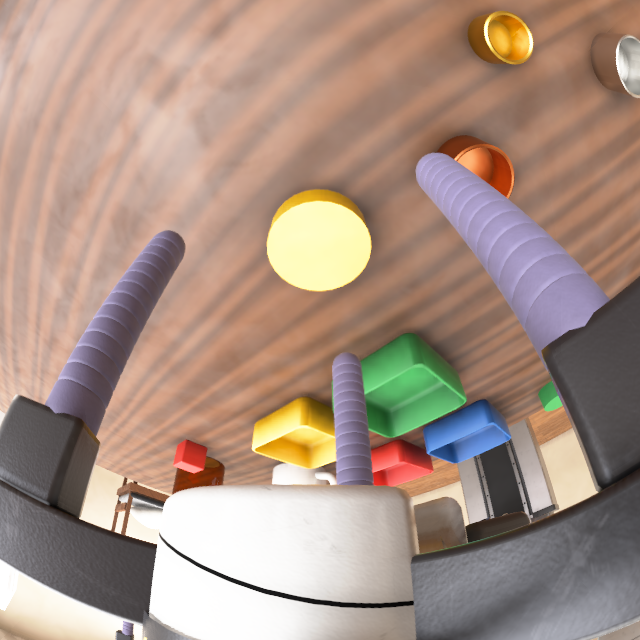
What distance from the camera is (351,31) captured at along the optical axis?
9.6 cm

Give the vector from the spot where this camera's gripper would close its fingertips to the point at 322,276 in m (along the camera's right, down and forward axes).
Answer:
(0.004, 0.001, 0.034)

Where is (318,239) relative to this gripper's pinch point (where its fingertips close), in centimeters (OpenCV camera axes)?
(0.2, -1.7, 1.8)

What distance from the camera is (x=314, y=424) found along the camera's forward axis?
269 millimetres

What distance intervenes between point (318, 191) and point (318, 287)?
0.181 ft

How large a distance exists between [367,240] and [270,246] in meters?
0.05

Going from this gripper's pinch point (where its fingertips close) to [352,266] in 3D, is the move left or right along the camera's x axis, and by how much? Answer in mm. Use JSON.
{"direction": "right", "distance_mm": 21}

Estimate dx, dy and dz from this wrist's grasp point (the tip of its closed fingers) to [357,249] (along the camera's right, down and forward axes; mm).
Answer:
(23, -13, 22)

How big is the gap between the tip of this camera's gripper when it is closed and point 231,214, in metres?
0.06

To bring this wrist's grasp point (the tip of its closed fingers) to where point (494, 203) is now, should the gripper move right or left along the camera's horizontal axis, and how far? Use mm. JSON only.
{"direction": "right", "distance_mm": 43}

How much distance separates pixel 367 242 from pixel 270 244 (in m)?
0.05

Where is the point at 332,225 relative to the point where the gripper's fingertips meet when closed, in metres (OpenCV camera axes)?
(0.009, -0.023, 0.012)

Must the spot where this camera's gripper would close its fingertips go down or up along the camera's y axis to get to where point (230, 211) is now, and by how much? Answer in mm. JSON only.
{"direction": "up", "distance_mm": 36}

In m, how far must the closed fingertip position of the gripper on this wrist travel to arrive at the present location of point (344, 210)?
0.03

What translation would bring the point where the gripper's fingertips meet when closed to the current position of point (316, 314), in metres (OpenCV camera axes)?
(0.000, 0.021, 0.079)

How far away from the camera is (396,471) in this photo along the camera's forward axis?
0.43 metres

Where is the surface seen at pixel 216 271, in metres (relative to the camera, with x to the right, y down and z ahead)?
(-0.067, -0.031, 0.190)

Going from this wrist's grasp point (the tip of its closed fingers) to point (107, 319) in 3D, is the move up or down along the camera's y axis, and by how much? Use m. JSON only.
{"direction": "down", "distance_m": 0.025}

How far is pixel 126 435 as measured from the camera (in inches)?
15.06

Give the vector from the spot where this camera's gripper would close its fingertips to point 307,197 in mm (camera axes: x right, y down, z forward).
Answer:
(-4, -37, 9)
